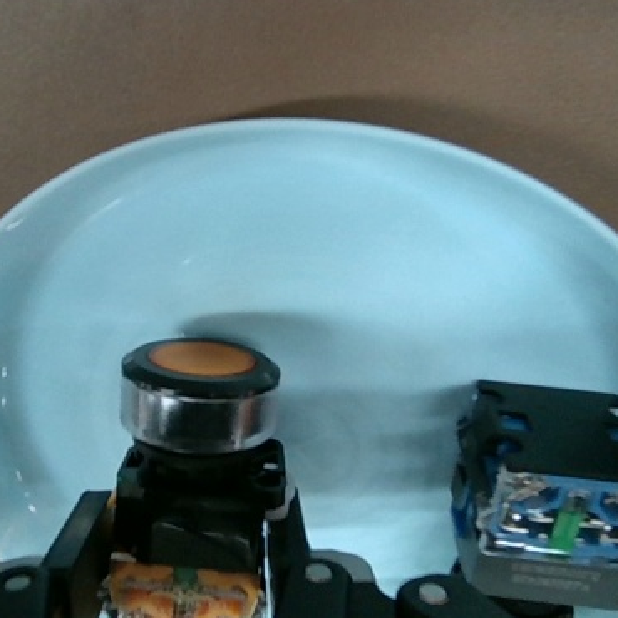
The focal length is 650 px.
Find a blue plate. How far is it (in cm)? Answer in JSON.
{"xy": [392, 255], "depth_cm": 14.1}
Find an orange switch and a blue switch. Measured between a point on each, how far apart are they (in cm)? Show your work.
Orange switch: at (196, 422), depth ≈ 13.4 cm
Blue switch: at (560, 496), depth ≈ 13.2 cm
Gap in the image plane ≈ 7.6 cm
Depth gap = 13.4 − 13.2 = 0.2 cm
Distance = √(gap in the image plane² + depth gap²) = √(7.6² + 0.2²) = 7.6 cm
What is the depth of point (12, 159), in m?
0.148
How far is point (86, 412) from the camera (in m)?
0.180
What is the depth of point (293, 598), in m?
0.109
